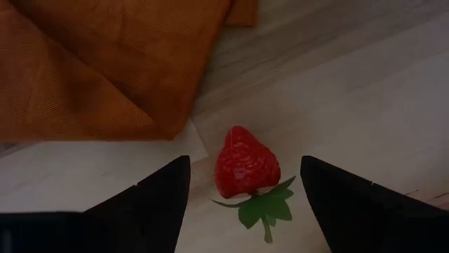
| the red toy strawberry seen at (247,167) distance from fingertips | 0.9 cm |
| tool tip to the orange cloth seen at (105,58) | 8.3 cm |
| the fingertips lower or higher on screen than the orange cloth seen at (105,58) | lower |
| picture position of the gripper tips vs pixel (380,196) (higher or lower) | higher |
